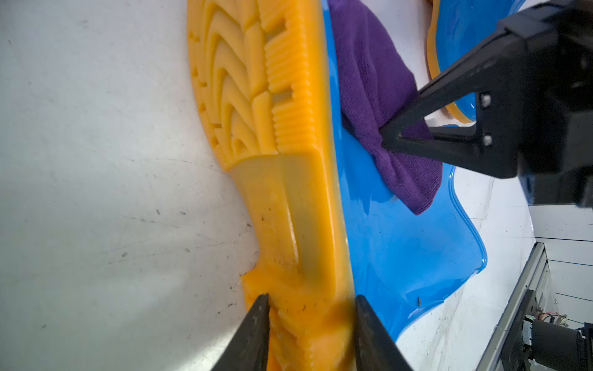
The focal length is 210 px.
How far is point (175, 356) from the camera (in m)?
0.099
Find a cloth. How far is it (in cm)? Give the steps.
Position in the image: (377, 83)
Endpoints: (346, 116), (417, 93)
Size in pixels = √((417 − 346)² + (116 − 93)²) = 75 px
Physical size ≈ 5.3 cm
Distance = focal length × physical size / size in pixels = 210 × 5.3 / 75 = 14.8 cm
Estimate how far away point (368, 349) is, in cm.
6.5
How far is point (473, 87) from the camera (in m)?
0.106
